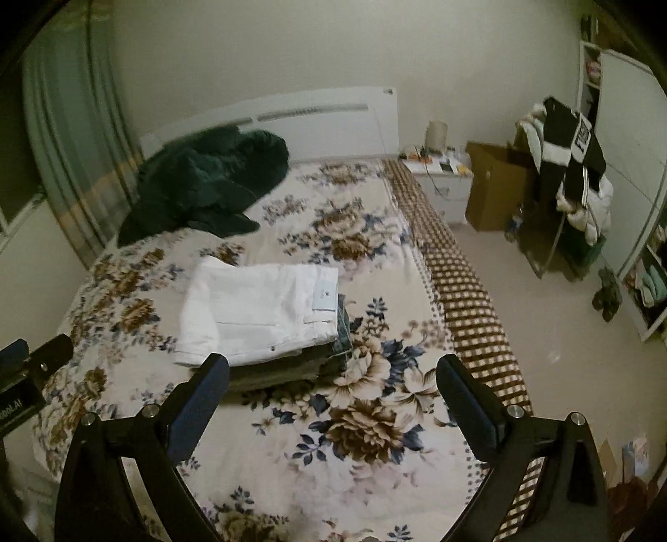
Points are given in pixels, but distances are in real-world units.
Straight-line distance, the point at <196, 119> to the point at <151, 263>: 1.177 metres.
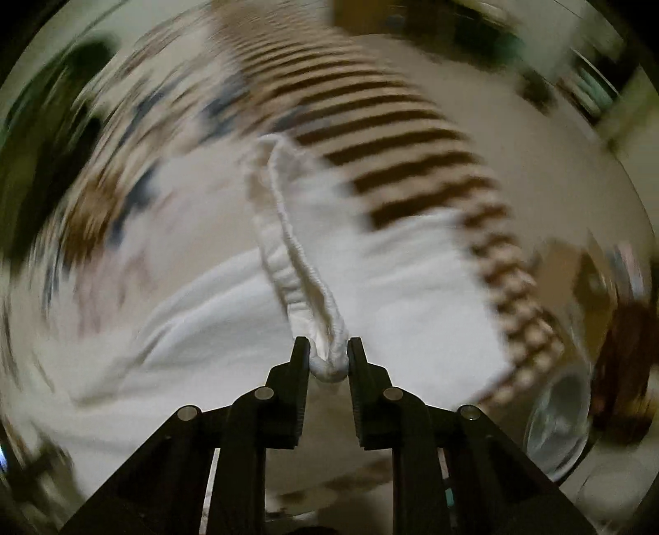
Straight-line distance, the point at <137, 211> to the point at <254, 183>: 0.155 metres.
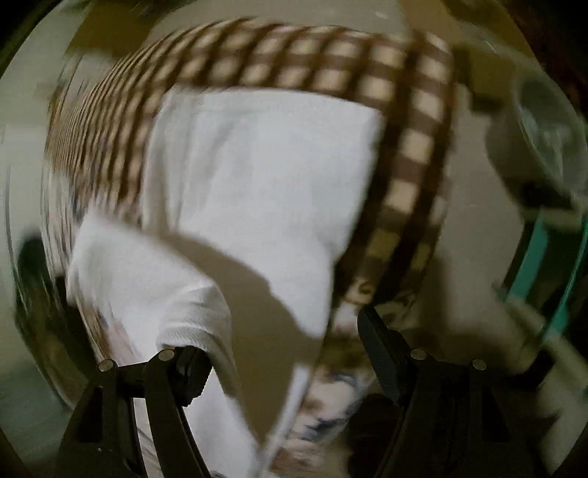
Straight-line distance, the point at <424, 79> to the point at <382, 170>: 0.064 metres.
